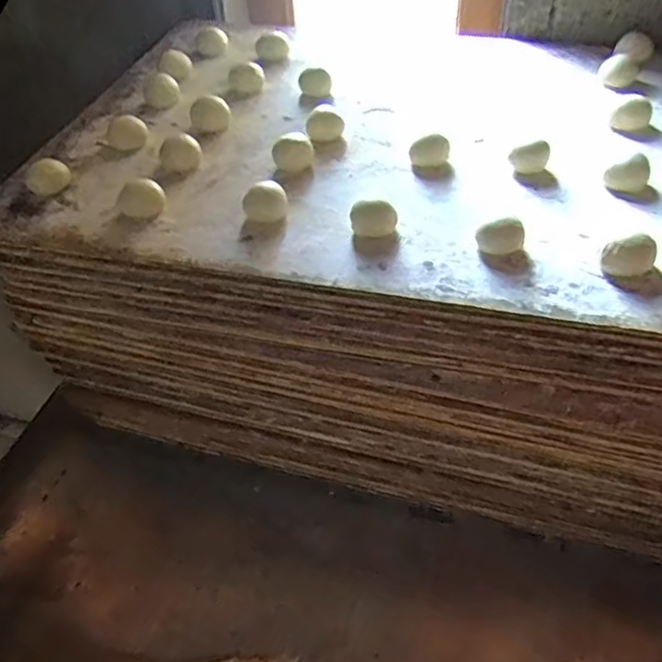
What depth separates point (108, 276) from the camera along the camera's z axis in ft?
1.504

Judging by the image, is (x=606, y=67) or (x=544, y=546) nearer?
(x=544, y=546)

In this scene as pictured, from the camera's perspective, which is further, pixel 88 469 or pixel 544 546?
pixel 88 469

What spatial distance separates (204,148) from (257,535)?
342 mm

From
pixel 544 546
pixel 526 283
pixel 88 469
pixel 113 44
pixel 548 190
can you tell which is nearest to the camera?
pixel 526 283

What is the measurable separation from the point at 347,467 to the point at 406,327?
17.6 centimetres

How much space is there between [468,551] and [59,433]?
394 mm

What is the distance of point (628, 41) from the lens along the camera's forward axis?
2.040ft

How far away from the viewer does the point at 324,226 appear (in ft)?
1.482

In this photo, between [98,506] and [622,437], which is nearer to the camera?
[622,437]

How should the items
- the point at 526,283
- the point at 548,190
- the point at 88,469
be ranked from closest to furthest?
the point at 526,283 → the point at 548,190 → the point at 88,469

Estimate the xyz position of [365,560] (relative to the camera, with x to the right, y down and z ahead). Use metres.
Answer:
(0.029, 0.191, 0.510)

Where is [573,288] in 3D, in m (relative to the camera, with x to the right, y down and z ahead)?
(0.154, -0.027, 0.388)

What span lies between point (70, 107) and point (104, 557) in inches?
29.34

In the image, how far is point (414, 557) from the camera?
1.701 ft

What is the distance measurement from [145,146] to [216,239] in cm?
15.7

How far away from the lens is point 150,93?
0.602 m

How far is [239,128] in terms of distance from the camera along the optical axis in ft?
1.841

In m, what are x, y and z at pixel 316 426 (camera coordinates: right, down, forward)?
(-0.012, 0.078, 0.502)

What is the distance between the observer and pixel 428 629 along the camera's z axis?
1.555 ft

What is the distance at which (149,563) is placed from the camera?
1.692 feet

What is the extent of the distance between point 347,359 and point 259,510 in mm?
187

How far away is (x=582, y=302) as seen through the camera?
37.9cm
